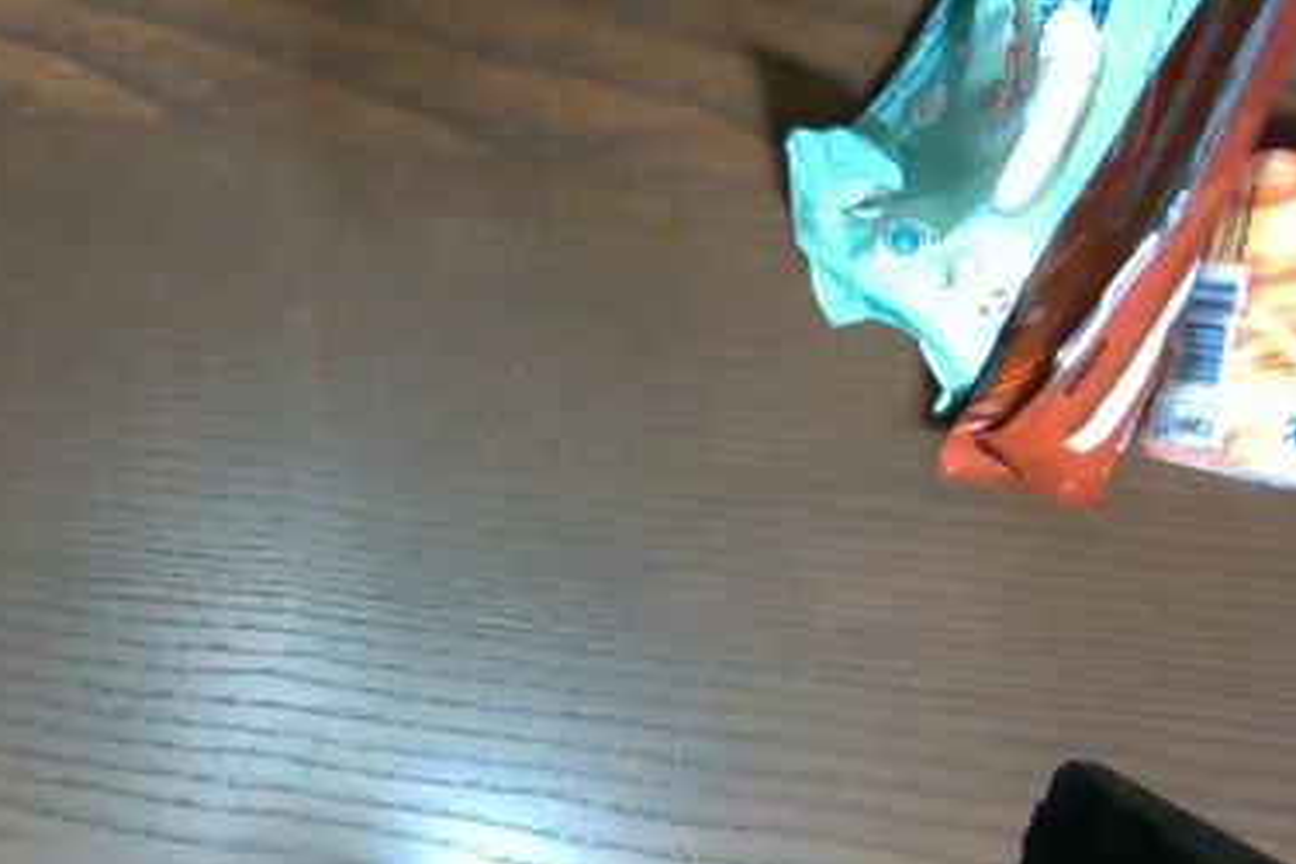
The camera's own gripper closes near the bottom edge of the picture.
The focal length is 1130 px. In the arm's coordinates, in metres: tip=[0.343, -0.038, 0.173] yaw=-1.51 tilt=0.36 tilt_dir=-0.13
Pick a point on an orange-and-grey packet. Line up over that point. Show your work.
Orange-and-grey packet: at (1041, 430)
Where the gripper would land: (429, 487)
Error right in the picture ≈ 0.141 m
Error up in the picture ≈ 0.017 m
Picture right, in the arm's axes = (cos(yaw), sin(yaw)) = (cos(-1.51), sin(-1.51)) = (0.061, -0.998)
Picture up, in the arm's axes = (-sin(yaw), cos(yaw)) = (0.998, 0.061)
Move = error right × picture right + error up × picture up = 0.141 × (0.061, -0.998) + 0.017 × (0.998, 0.061) = (0.026, -0.140) m
New position = tip + move = (0.343, -0.038) + (0.026, -0.140) = (0.369, -0.178) m
Distance to move = √(0.026² + (-0.140)²) = 0.142 m
Lined up before moving (within 0.02 m)? 0.142 ≥ 0.02, so no
